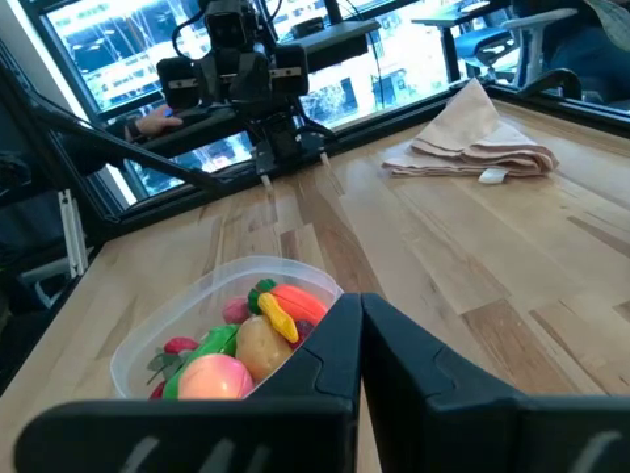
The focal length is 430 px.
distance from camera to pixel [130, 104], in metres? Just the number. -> 3.452
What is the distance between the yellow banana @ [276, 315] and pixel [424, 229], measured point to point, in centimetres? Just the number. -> 19.3
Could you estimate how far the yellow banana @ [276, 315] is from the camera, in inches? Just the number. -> 12.9
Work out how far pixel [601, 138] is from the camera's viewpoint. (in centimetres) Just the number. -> 47.6
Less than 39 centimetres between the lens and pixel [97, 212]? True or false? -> False.
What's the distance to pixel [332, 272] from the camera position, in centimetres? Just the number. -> 42.8
